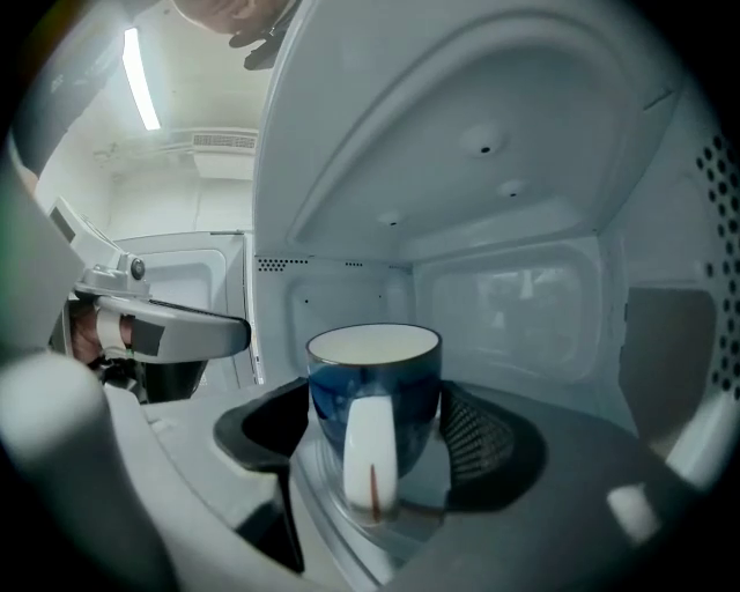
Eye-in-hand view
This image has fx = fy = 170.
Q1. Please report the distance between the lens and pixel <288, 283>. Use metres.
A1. 0.211 m

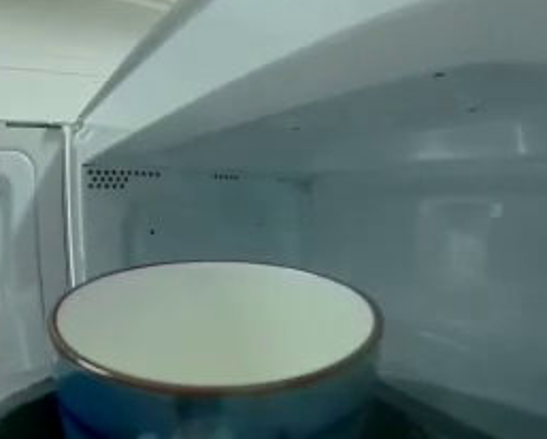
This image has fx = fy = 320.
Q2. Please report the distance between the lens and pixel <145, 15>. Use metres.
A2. 2.947 m

